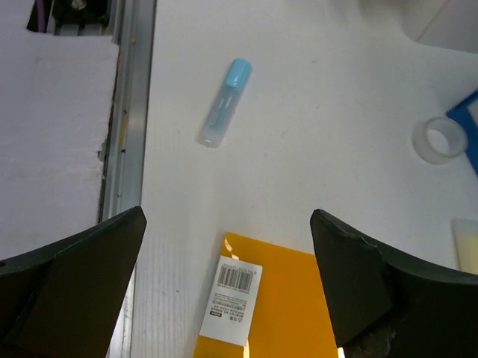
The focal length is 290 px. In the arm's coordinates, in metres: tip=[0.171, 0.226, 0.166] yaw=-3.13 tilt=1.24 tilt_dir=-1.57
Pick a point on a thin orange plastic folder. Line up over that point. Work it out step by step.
Thin orange plastic folder: at (291, 326)
Going straight down, the gripper lands at: (224, 250)
Error right in the picture ≈ 0.063 m
Error up in the picture ≈ -0.067 m
Picture right, in the arm's axes = (cos(yaw), sin(yaw)) = (cos(-3.13), sin(-3.13)) = (-1.000, -0.012)
Picture up, in the arm's axes = (-sin(yaw), cos(yaw)) = (0.012, -1.000)
Move = error right × picture right + error up × picture up = 0.063 × (-1.000, -0.012) + (-0.067) × (0.012, -1.000) = (-0.064, 0.066) m
New position = tip + move = (0.171, 0.226) + (-0.064, 0.066) = (0.107, 0.292) m
Length of the move = √((-0.064)² + 0.066²) = 0.092 m
Lined up to begin with (within 0.02 m)? 0.092 ≥ 0.02, so no
